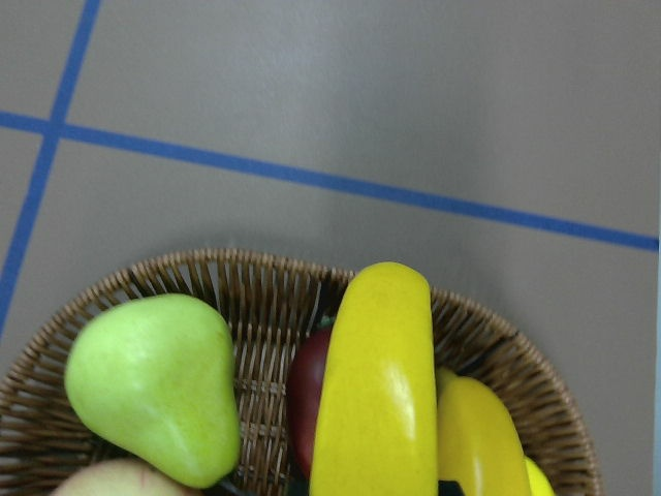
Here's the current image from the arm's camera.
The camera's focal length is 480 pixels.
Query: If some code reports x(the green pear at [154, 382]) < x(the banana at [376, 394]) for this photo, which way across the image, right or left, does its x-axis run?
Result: right
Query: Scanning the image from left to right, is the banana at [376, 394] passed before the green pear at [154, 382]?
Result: no
